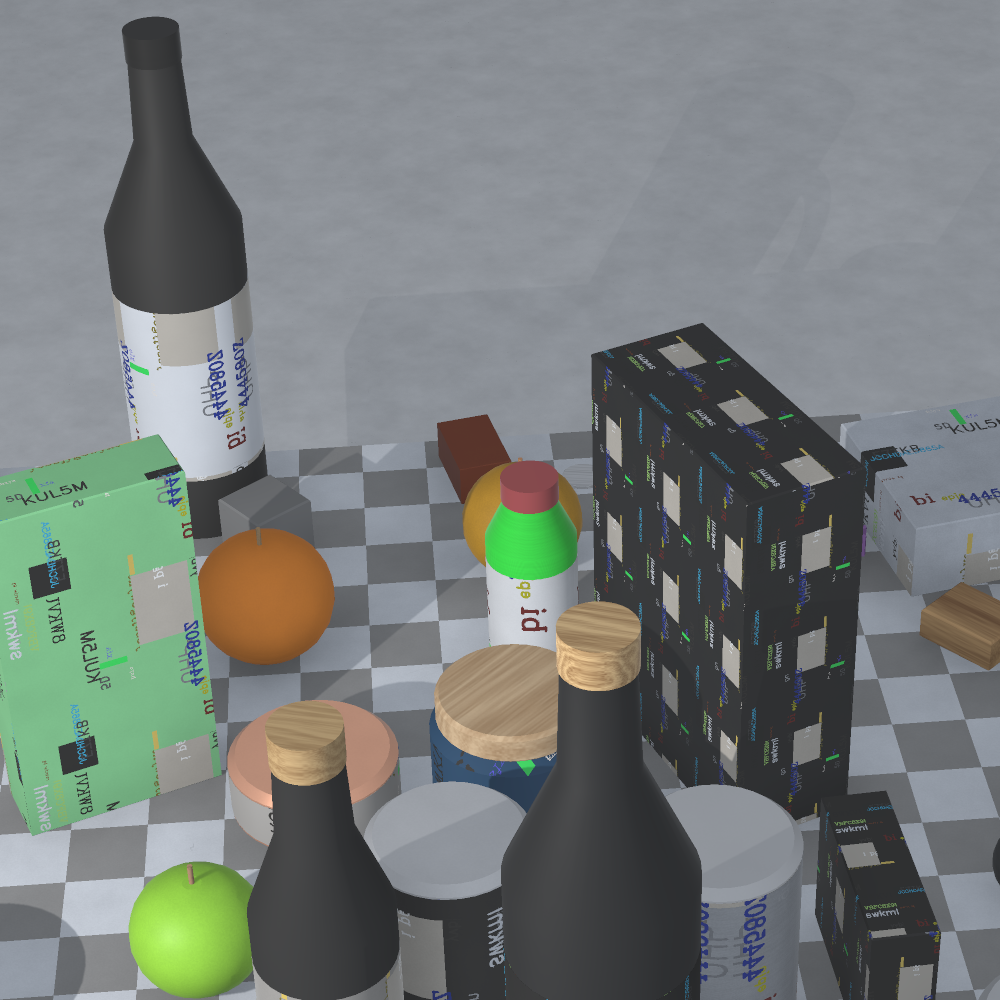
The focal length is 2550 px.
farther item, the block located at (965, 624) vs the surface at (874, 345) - the surface at (874, 345)
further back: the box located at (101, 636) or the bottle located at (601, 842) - the box
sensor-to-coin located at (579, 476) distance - 5 ft
